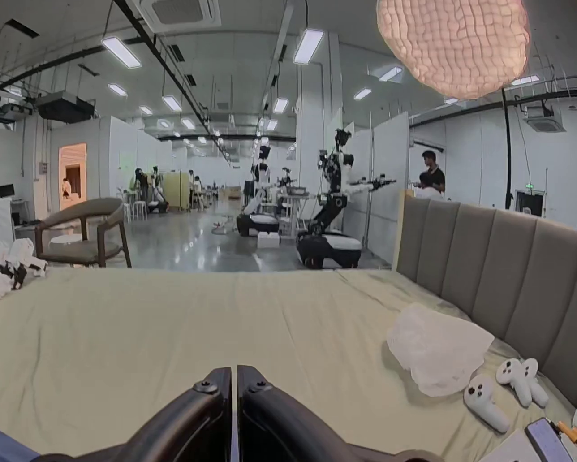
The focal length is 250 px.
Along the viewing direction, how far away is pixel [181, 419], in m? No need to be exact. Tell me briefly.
The estimated depth of pixel [181, 419] from the camera is 0.06 m.
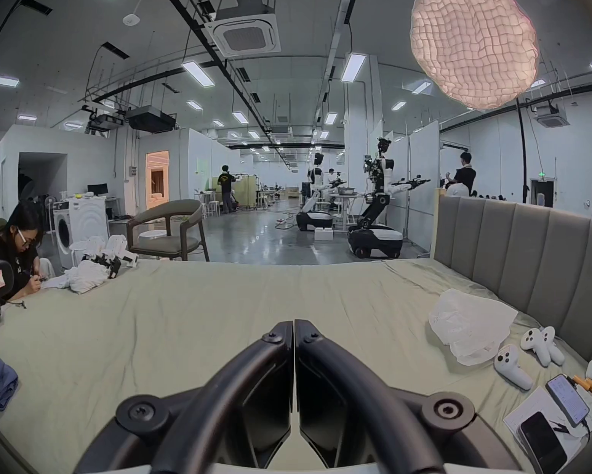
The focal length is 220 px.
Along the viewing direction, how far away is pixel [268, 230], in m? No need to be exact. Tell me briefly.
The estimated depth of pixel [268, 230] from the camera is 4.45 m.
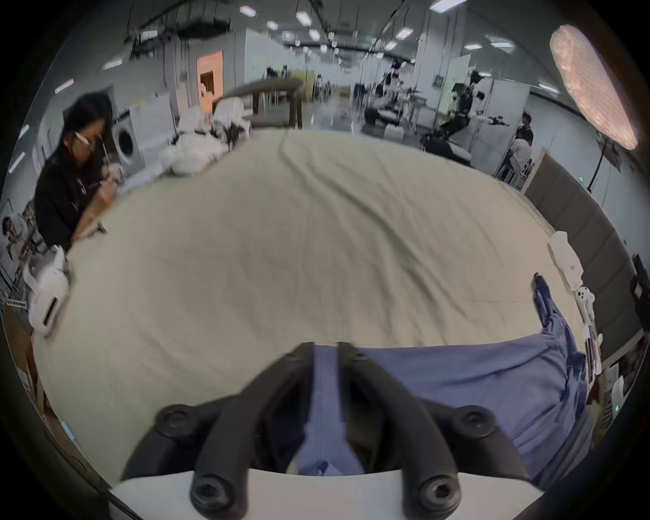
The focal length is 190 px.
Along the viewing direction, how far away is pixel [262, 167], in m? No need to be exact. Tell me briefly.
The estimated depth of pixel [262, 167] from the camera is 0.43 m.
